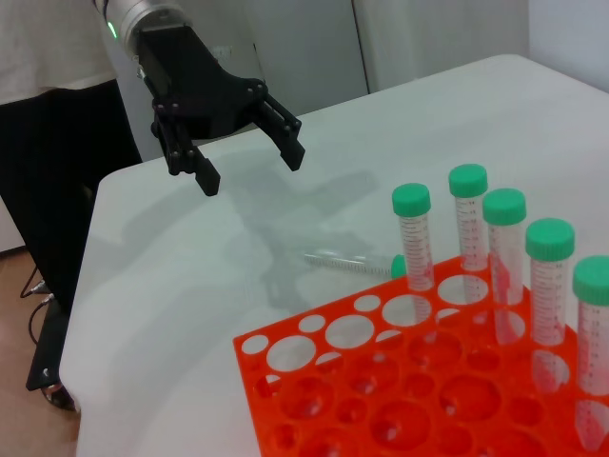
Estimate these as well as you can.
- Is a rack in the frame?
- Yes.
